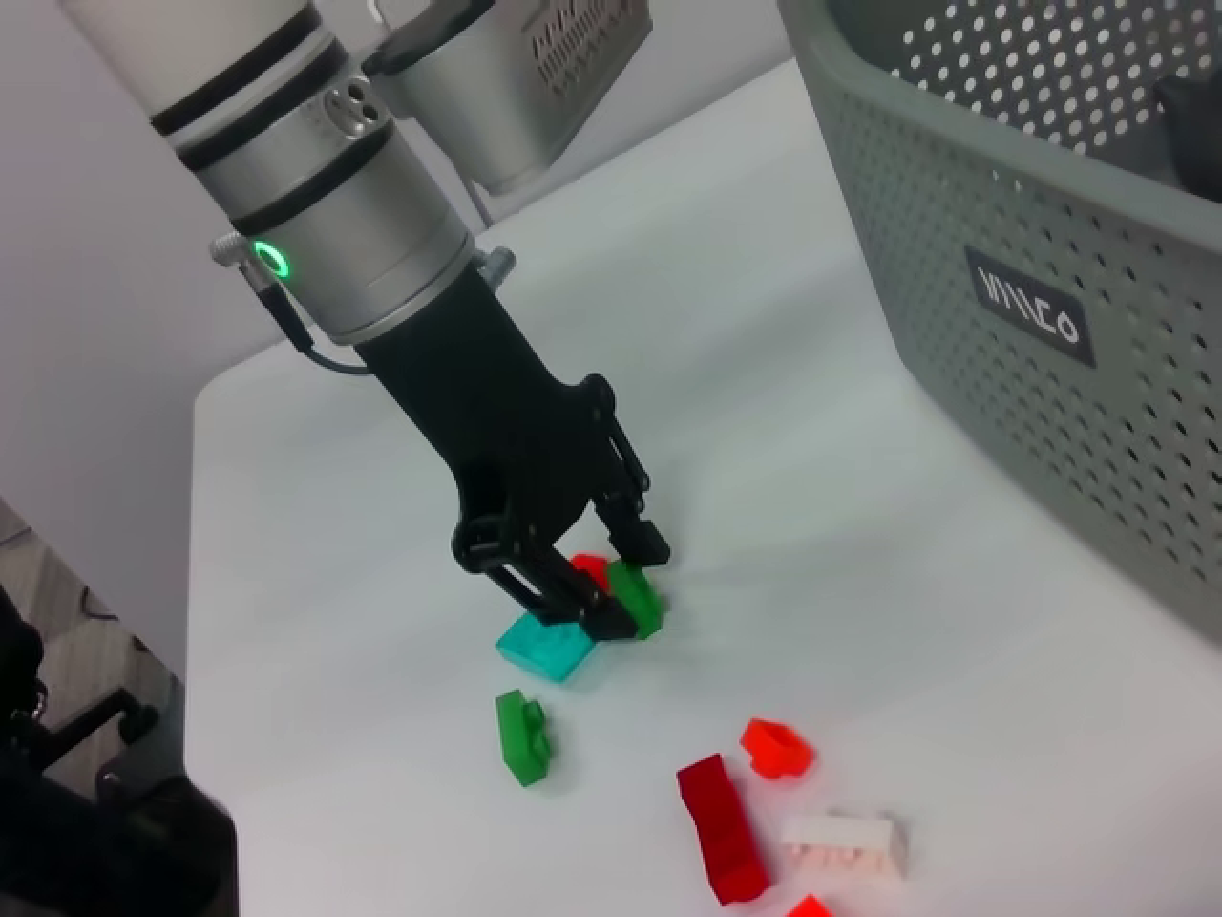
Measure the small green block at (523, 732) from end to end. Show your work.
Actual span: about 3.4 cm
Edges: (516, 690), (532, 782)
Span in pixels = sqrt((532 - 516)^2 + (782 - 690)^2) = 93 px
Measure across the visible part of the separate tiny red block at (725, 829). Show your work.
Actual span: about 1.5 cm
Edges: (699, 839), (748, 821)
Span in pixels = sqrt((748 - 699)^2 + (839 - 821)^2) = 52 px
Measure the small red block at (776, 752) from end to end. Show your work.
Actual span: about 2.1 cm
Edges: (747, 728), (801, 773)
Span in pixels = sqrt((801 - 747)^2 + (773 - 728)^2) = 70 px
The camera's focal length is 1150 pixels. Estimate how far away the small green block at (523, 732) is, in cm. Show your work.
Depth = focal length * actual span / span in pixels = 1150 * 3.4 / 93 = 42.0 cm
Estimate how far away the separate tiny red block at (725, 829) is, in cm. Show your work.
Depth = focal length * actual span / span in pixels = 1150 * 1.5 / 52 = 33.2 cm
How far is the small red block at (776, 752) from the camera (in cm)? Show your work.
Depth = focal length * actual span / span in pixels = 1150 * 2.1 / 70 = 34.5 cm
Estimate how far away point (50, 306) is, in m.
0.748
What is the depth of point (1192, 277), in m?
0.240
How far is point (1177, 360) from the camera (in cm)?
26.3
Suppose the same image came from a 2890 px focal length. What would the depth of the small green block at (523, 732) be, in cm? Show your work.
Depth = focal length * actual span / span in pixels = 2890 * 3.4 / 93 = 105.7 cm
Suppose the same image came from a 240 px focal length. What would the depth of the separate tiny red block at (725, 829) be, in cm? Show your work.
Depth = focal length * actual span / span in pixels = 240 * 1.5 / 52 = 6.9 cm
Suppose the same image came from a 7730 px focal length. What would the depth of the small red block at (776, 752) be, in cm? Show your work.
Depth = focal length * actual span / span in pixels = 7730 * 2.1 / 70 = 231.9 cm
